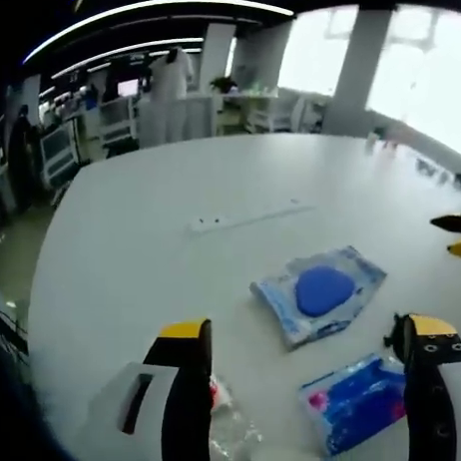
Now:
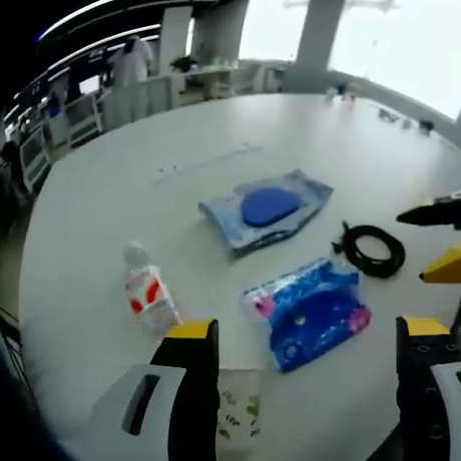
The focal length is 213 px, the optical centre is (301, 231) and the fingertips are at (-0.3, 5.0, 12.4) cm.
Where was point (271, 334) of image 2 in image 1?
[328, 434]
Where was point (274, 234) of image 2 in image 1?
[330, 327]
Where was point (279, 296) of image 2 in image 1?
[333, 393]
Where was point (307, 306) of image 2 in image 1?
[360, 405]
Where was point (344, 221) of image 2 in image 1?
[396, 312]
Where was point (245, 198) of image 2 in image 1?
[300, 278]
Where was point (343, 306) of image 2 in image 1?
[390, 401]
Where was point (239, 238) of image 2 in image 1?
[296, 331]
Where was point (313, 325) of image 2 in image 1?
[362, 419]
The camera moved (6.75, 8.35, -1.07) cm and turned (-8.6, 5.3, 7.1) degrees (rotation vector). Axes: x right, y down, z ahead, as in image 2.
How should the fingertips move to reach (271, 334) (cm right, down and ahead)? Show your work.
Match in image 1: (328, 434)
Lens distortion: too large to triangulate
Estimated depth ≈ 18.9 cm
Right of the camera ≈ -2.9 cm
Down from the camera ≈ 10.0 cm
Offset = (right, down, depth) - fingertips = (-2.9, 10.0, 18.9) - (-0.3, 5.0, 12.4) = (-2.6, 5.0, 6.5) cm
Between the fingers? no
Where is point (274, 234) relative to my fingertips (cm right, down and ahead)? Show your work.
Match in image 1: (330, 327)
Lens distortion: too large to triangulate
Estimated depth ≈ 30.9 cm
Right of the camera = (x - centre x) × depth / focal length = (274 - 301) × 30.9 / 213 = -3.9 cm
Down from the camera = (y - centre y) × depth / focal length = (234 - 231) × 30.9 / 213 = 0.4 cm
Offset = (right, down, depth) - fingertips = (-3.9, 0.4, 30.9) - (-0.3, 5.0, 12.4) = (-3.6, -4.6, 18.5) cm
Between the fingers? no
